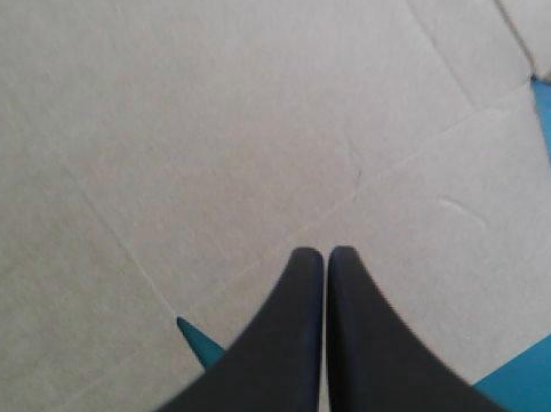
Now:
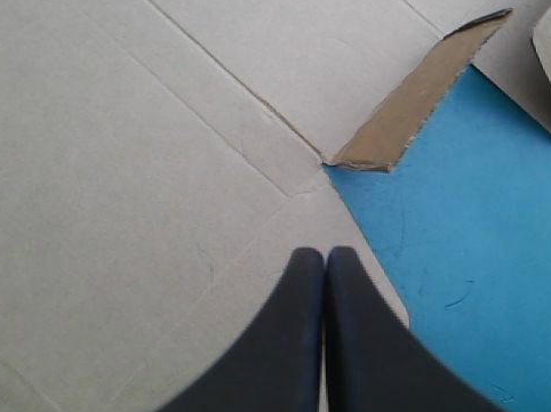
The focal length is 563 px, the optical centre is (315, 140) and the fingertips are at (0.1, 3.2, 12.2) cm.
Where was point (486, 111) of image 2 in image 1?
out of view
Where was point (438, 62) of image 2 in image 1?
out of view
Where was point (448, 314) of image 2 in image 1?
out of view
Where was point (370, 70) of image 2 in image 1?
out of view
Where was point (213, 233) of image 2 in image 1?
[371, 130]
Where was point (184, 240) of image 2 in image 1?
[335, 129]
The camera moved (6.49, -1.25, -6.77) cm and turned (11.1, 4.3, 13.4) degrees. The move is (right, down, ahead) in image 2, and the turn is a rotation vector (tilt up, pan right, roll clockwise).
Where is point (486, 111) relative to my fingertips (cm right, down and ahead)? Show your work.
Same point in image 1: out of view, so can't triangulate
Depth by eye ≈ 32.2 cm
Right of the camera = (x − centre x) × depth / focal length = (486 − 315) × 32.2 / 563 = 9.8 cm
Down from the camera = (y − centre y) × depth / focal length = (111 − 140) × 32.2 / 563 = -1.7 cm
From the fingertips = (right, down, depth) − fingertips = (9.8, -1.7, 32.2) − (0.1, 3.2, 12.2) = (9.7, -4.9, 20.0) cm
Would the fingertips close on that exact spot? no
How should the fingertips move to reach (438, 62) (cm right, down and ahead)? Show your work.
Same point in image 1: out of view, so can't triangulate
Depth by eye ≈ 28.6 cm
Right of the camera = (x − centre x) × depth / focal length = (438 − 315) × 28.6 / 563 = 6.2 cm
Down from the camera = (y − centre y) × depth / focal length = (62 − 140) × 28.6 / 563 = -4.0 cm
From the fingertips = (right, down, depth) − fingertips = (6.2, -4.0, 28.6) − (0.1, 3.2, 12.2) = (6.1, -7.2, 16.4) cm
Would the fingertips close on that exact spot? no
